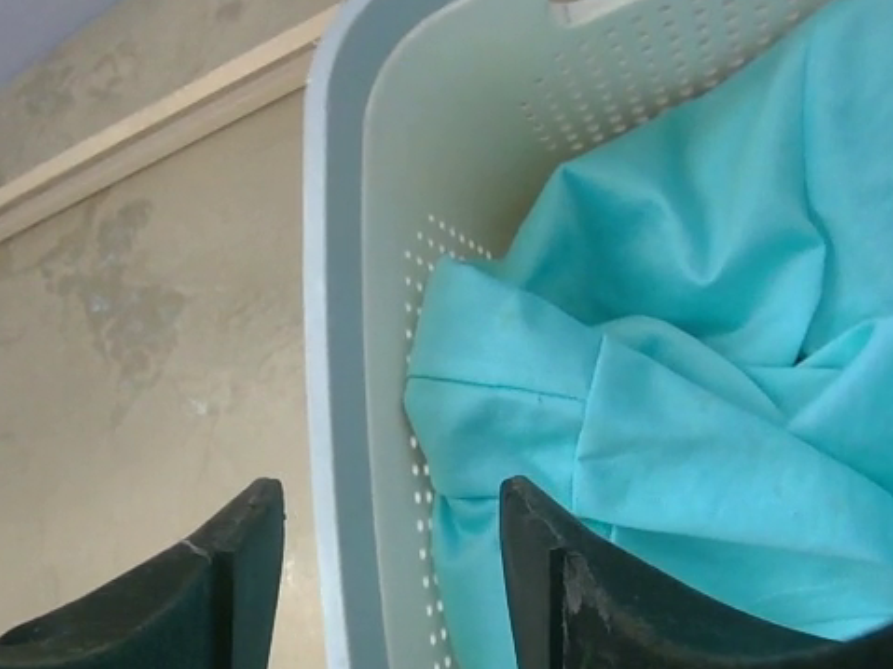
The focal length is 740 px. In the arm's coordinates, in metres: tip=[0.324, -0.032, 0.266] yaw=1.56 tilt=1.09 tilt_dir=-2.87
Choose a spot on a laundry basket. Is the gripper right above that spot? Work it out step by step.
Laundry basket: pixel (472, 69)
Where the gripper would land: (631, 497)
Offset right in the image ≈ -0.023 m
Offset up in the image ≈ 0.157 m
Image right, in the arm's axes = (cos(yaw), sin(yaw)) = (cos(1.56), sin(1.56)) = (0.011, 1.000)
Image up, in the arm's axes = (-sin(yaw), cos(yaw)) = (-1.000, 0.011)
Move = offset right * image right + offset up * image up = -0.023 * (0.011, 1.000) + 0.157 * (-1.000, 0.011) = (-0.157, -0.021) m
New position = tip + move = (0.324, -0.032) + (-0.157, -0.021) = (0.167, -0.053) m
Distance to move = sqrt((-0.157)^2 + (-0.021)^2) = 0.158 m
Lined up (within 0.02 m)? 0.158 >= 0.02, so no
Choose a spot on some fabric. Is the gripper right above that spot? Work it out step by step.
Fabric: pixel (716, 343)
Where the gripper would land: (631, 497)
Offset right in the image ≈ 0.049 m
Offset up in the image ≈ 0.059 m
Image right, in the arm's axes = (cos(yaw), sin(yaw)) = (cos(1.56), sin(1.56)) = (0.011, 1.000)
Image up, in the arm's axes = (-sin(yaw), cos(yaw)) = (-1.000, 0.011)
Move = offset right * image right + offset up * image up = 0.049 * (0.011, 1.000) + 0.059 * (-1.000, 0.011) = (-0.058, 0.050) m
New position = tip + move = (0.324, -0.032) + (-0.058, 0.050) = (0.266, 0.018) m
Distance to move = sqrt((-0.058)^2 + 0.050^2) = 0.077 m
Lined up (within 0.02 m)? 0.077 >= 0.02, so no
